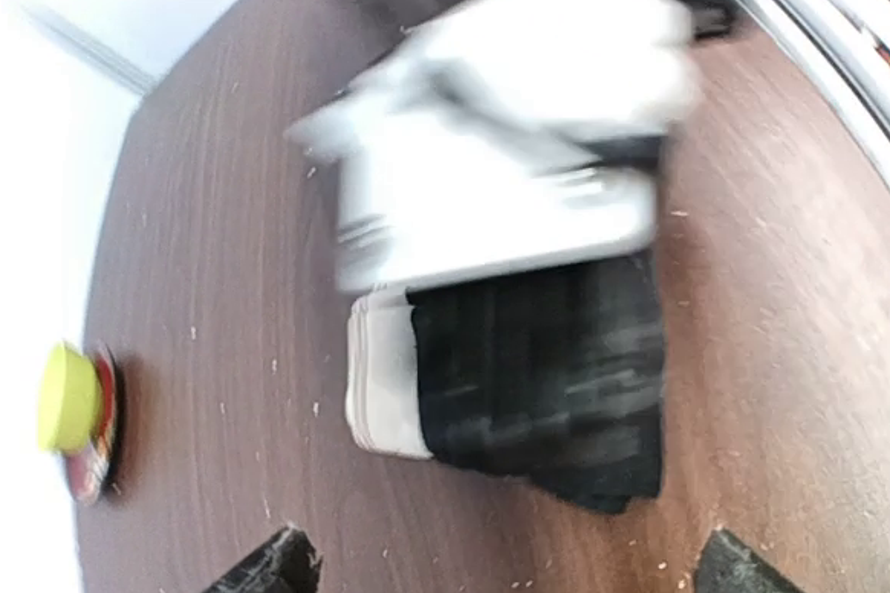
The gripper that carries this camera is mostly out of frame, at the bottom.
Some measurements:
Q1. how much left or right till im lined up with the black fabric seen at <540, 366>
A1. 4 mm right

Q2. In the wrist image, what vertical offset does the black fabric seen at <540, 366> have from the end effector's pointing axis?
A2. 52 mm up

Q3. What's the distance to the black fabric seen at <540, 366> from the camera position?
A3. 64 mm

